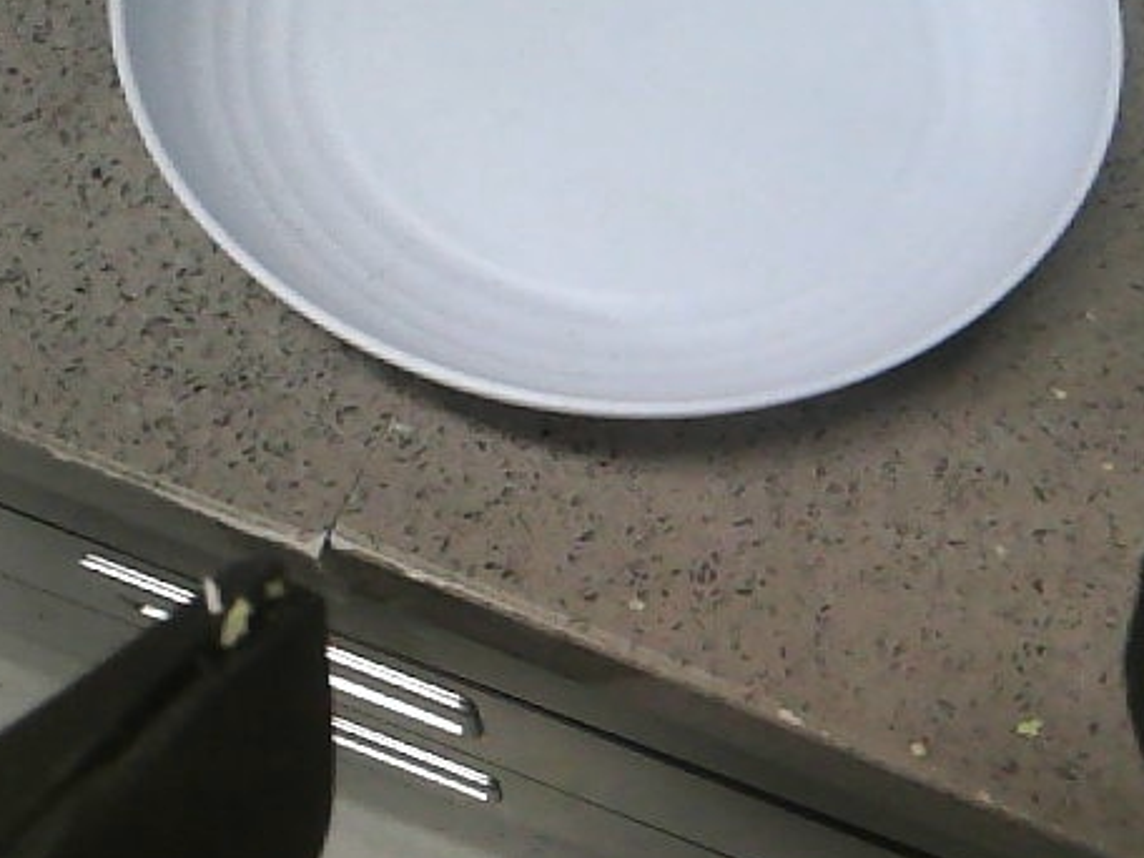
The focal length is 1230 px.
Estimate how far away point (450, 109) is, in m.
0.292
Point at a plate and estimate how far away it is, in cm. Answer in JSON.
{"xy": [623, 71], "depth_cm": 30.2}
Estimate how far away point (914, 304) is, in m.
0.263
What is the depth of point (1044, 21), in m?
0.303
